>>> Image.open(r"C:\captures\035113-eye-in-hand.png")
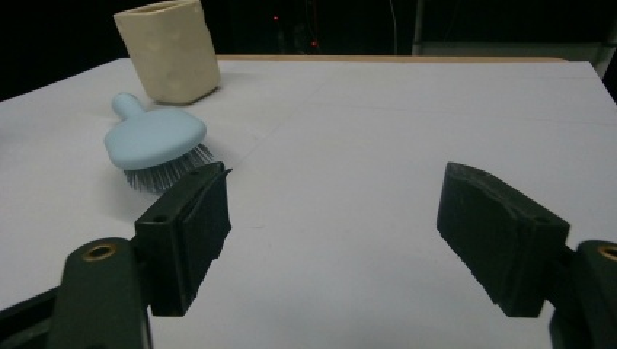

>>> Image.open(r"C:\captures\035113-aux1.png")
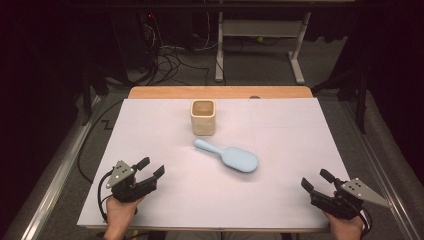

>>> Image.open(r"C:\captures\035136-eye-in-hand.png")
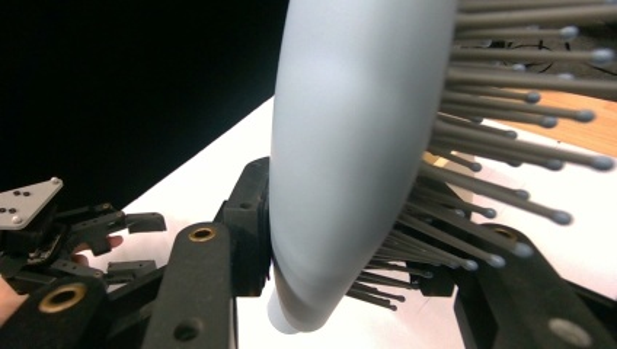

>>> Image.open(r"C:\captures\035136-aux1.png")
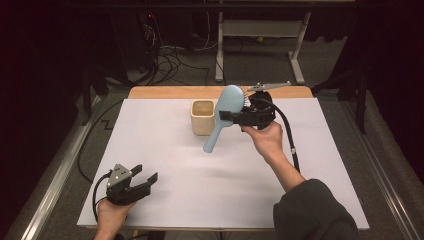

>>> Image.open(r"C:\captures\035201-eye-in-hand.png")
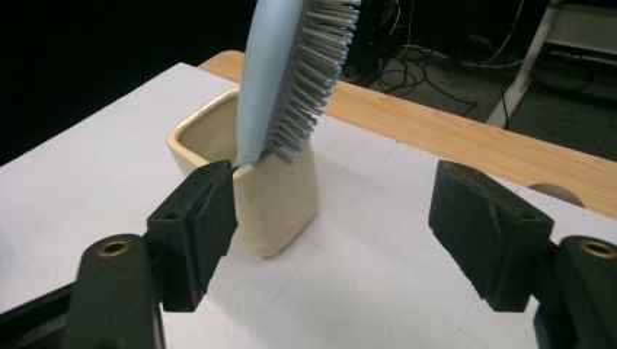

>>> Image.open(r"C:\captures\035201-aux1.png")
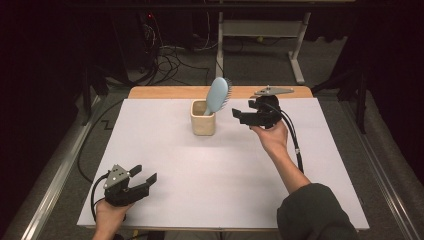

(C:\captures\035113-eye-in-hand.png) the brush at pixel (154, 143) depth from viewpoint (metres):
0.212
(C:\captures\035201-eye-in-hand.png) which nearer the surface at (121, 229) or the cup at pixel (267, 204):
cup at pixel (267, 204)
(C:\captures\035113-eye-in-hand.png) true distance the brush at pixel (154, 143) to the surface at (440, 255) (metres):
0.190
